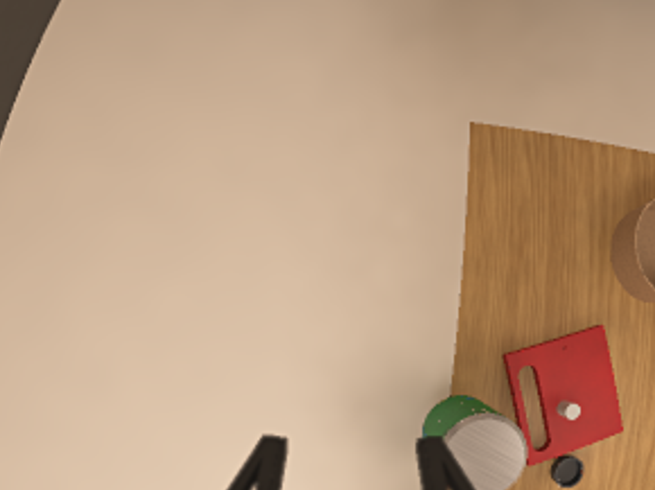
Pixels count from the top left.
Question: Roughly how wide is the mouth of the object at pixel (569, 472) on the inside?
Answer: 0.029 m

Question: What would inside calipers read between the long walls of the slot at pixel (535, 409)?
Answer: 0.021 m

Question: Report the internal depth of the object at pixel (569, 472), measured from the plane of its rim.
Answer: 0.011 m

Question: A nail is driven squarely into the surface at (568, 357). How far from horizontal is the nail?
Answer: 90 deg

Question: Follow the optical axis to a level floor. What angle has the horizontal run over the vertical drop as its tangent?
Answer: 11 deg

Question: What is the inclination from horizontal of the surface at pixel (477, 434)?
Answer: 1 deg

